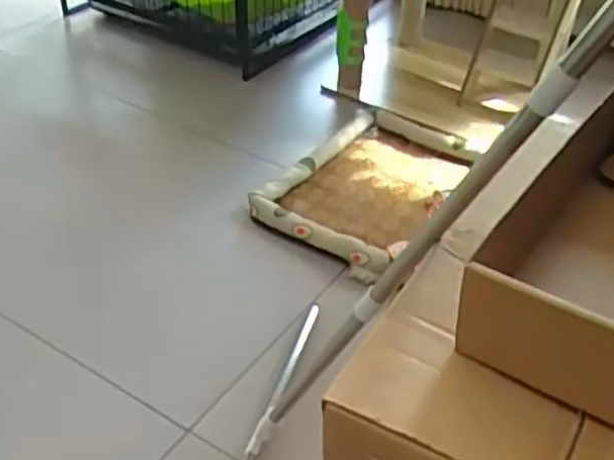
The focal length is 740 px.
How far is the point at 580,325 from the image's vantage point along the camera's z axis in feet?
1.630

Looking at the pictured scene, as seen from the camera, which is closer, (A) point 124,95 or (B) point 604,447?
(B) point 604,447

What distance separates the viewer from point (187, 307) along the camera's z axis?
1406mm

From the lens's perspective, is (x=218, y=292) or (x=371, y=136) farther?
(x=371, y=136)

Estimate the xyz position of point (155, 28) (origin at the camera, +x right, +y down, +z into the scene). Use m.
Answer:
(-0.372, -0.493, 1.834)

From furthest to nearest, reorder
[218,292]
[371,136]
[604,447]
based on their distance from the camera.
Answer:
1. [371,136]
2. [218,292]
3. [604,447]

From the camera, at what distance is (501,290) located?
0.493 metres

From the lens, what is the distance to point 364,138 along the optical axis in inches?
60.55

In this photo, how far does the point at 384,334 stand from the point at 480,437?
10.3cm

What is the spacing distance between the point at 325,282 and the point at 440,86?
2.149 ft

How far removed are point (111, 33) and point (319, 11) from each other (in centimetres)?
58.7

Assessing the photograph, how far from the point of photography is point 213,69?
1.806 m

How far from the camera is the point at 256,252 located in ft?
4.525

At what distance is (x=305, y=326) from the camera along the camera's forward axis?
1.168 metres

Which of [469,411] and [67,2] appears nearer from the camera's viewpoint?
[469,411]

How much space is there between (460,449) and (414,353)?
84mm

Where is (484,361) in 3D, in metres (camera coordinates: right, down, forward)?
(0.128, 0.095, 0.533)

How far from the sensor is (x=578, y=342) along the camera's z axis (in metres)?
0.508

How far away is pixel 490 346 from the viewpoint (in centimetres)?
52.7

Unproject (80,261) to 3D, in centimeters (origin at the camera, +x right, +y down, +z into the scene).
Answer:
(-47.2, 6.5, 156.2)

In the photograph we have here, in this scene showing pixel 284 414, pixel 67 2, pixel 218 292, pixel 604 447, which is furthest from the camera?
pixel 67 2

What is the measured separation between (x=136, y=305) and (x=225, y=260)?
7.35 inches

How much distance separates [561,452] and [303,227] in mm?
862
